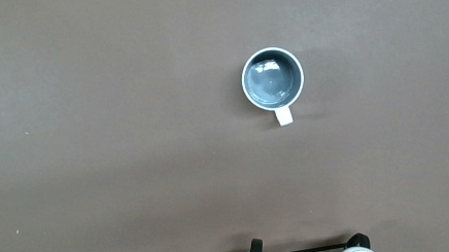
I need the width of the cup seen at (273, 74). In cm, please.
9.2
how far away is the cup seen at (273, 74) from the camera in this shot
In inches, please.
24.0
